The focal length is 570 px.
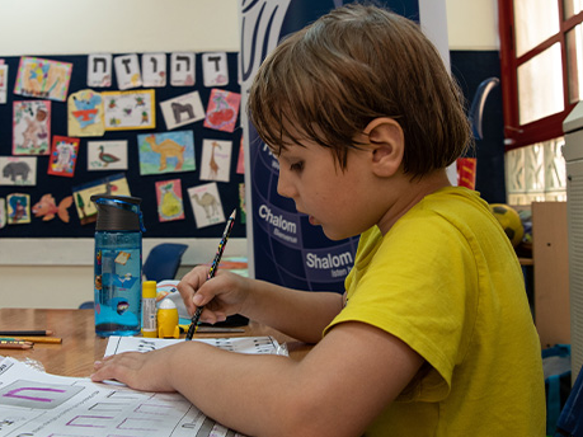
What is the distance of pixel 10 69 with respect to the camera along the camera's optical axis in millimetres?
3129

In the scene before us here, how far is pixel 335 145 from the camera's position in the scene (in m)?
0.62

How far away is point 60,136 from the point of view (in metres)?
3.12

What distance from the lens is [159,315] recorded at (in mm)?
937

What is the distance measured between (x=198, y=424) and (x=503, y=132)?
117 inches

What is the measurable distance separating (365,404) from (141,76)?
2940 millimetres

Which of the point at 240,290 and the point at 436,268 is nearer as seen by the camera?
the point at 436,268

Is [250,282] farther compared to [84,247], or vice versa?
[84,247]

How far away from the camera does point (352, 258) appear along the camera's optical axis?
1290 millimetres

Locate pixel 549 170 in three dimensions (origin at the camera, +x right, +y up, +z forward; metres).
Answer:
(1.22, 0.23, 2.73)

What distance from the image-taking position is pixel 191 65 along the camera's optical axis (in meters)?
3.13

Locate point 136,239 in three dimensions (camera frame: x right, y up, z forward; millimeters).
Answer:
(-278, -38, 1014)

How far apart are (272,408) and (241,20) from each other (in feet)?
3.79

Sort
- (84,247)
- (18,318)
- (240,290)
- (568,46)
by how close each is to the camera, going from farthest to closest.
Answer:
(84,247)
(568,46)
(18,318)
(240,290)

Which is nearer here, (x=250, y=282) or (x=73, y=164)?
(x=250, y=282)

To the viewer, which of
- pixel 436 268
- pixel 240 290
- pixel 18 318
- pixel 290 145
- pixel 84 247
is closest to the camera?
pixel 436 268

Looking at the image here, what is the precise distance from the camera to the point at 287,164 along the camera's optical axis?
0.68 metres

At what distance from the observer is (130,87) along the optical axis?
312cm

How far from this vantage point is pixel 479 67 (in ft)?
10.5

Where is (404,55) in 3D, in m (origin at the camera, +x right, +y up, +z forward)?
(0.12, 0.18, 0.62)

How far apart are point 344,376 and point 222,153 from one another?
273 centimetres

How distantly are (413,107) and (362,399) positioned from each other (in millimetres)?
320

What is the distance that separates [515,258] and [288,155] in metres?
0.28
